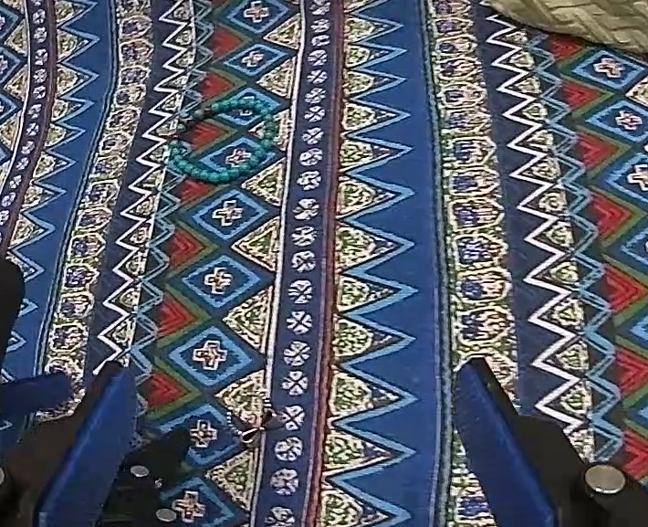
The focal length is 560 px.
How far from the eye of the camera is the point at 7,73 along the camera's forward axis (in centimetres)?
36.9

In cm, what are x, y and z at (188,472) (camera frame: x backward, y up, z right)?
(-23.6, -9.5, -5.9)

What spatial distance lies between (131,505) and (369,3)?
12.12 inches

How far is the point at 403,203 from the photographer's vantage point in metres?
0.27

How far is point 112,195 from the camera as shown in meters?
0.32

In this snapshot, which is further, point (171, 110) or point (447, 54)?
point (171, 110)

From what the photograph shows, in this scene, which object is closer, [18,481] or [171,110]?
[18,481]

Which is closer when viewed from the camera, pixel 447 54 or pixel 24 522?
pixel 24 522

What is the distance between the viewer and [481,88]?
11.28 inches

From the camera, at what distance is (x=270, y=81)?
323 millimetres

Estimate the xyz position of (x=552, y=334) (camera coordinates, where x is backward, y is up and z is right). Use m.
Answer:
(-0.225, -0.031, 0.097)

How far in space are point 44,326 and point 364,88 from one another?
0.742 ft

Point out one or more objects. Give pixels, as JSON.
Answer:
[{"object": "turquoise bracelet", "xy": [224, 147]}]

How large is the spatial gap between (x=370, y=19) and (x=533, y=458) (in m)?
0.30

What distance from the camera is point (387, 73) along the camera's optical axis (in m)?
0.31

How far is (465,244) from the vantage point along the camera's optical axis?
0.25 m

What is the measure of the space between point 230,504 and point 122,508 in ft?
0.22

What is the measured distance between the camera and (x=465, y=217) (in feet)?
0.85
